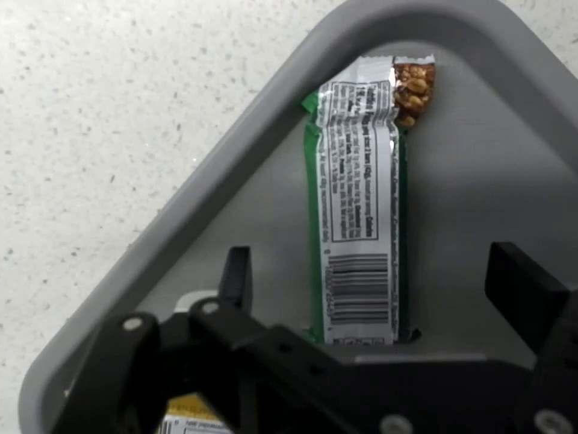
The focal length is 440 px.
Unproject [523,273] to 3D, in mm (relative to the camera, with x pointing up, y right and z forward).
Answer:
(-17, 72, 135)

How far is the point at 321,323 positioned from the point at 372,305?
0.02 metres

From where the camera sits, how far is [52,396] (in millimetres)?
216

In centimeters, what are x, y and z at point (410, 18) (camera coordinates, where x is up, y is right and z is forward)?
(7.8, 4.8, 17.2)

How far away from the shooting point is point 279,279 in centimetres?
21.2

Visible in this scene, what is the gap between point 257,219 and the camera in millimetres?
205

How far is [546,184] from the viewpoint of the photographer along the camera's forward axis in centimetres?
19.8

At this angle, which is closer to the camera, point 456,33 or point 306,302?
point 456,33

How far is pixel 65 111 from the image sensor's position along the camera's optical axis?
0.20m

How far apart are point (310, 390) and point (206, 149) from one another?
14.3cm

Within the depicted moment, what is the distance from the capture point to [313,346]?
0.09m

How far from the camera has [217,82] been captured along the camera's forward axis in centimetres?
19.2

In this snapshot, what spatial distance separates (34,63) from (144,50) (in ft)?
0.16

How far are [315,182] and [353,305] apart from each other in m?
0.06

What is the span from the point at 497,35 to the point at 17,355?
0.884ft

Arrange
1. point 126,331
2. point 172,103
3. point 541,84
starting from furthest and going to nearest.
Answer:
point 172,103, point 541,84, point 126,331

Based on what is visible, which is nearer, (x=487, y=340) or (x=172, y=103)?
(x=172, y=103)

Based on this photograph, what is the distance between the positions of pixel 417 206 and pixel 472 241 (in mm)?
32

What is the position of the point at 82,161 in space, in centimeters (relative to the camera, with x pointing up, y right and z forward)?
(2.5, -9.5, 20.2)

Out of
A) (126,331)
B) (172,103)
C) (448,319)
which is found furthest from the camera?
(448,319)

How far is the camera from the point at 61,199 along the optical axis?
20.7 centimetres

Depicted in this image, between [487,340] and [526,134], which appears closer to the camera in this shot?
[526,134]

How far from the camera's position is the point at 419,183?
7.85 inches
